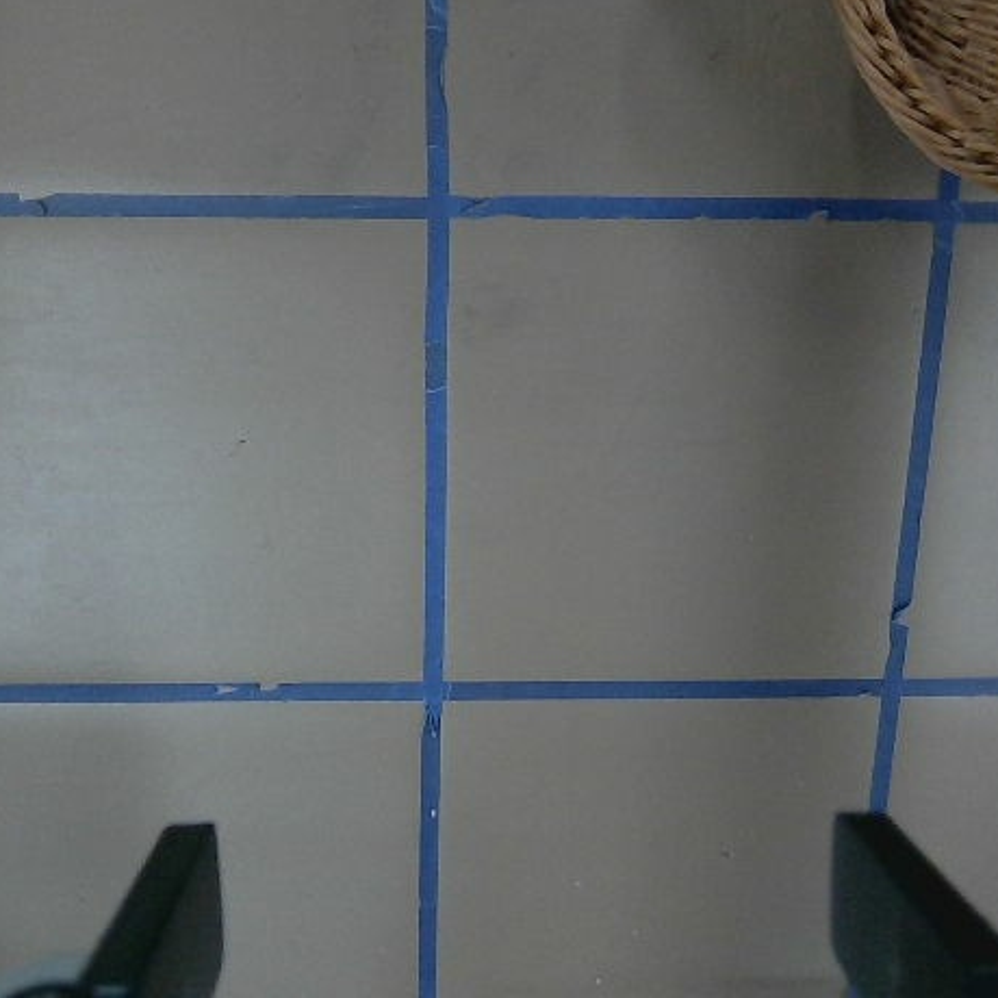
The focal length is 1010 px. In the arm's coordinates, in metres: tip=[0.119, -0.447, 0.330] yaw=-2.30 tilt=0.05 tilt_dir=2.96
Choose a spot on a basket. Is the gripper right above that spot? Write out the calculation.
Basket: pixel (996, 59)
Going straight down, the gripper lands at: (453, 491)
Offset right in the picture: about 0.243 m
Offset up in the picture: about 0.190 m
Picture right, in the arm's axes = (cos(yaw), sin(yaw)) = (cos(-2.30), sin(-2.30)) = (-0.666, -0.746)
Picture up, in the arm's axes = (-sin(yaw), cos(yaw)) = (0.746, -0.666)
Move = offset right * picture right + offset up * picture up = 0.243 * (-0.666, -0.746) + 0.190 * (0.746, -0.666) = (-0.020, -0.308) m
New position = tip + move = (0.119, -0.447) + (-0.020, -0.308) = (0.099, -0.755) m
Length of the move = sqrt((-0.020)^2 + (-0.308)^2) = 0.309 m
Lined up (within 0.02 m)? 0.309 >= 0.02, so no
